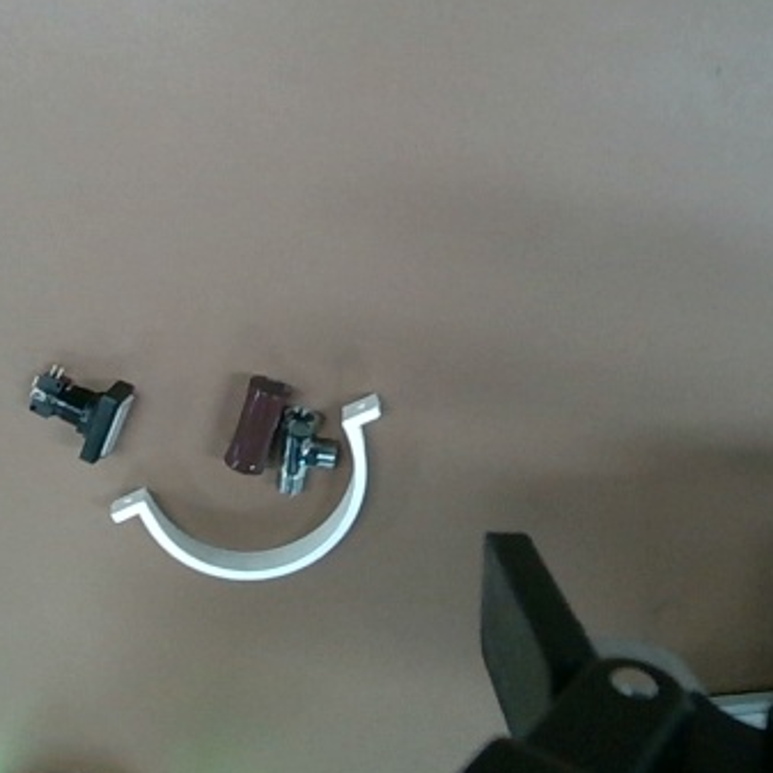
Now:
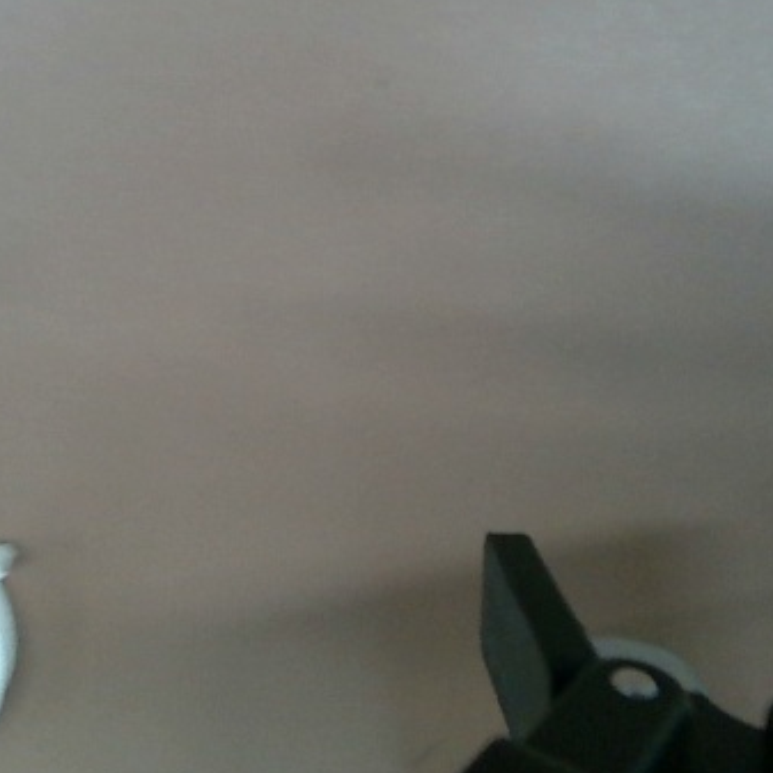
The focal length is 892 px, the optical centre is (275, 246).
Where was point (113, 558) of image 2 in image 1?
[451, 417]
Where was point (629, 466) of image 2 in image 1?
out of view
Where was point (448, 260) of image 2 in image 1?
[744, 209]
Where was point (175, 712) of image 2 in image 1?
[476, 546]
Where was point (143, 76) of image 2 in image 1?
[540, 48]
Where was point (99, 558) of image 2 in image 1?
[441, 415]
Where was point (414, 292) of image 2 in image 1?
[714, 232]
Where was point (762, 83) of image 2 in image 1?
out of view
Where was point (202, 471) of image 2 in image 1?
[531, 355]
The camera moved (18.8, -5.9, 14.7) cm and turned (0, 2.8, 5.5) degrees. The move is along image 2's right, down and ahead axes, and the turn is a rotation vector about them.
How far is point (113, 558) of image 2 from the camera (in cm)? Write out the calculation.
Match in image 1: (451, 417)
Lens distortion: small
Corrected for the turn = (451, 417) rotated by (0, -2.8, -5.5) degrees = (422, 400)
Parallax in x = 422 - 113 = 309 px
Pixels from centre = 422 - 275 = 147 px
Depth = (focal length · move right - pixels from centre · move ahead) / parallax = (892 · 18.8 - 147 · 14.7) / 309 = (16769.6 - 2160.9) / 309 = 14608.7 / 309 = 47.3 cm
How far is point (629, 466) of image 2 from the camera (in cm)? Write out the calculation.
Match in image 1: out of view, so can't triangulate
Depth by eye ≈ 47.9 cm
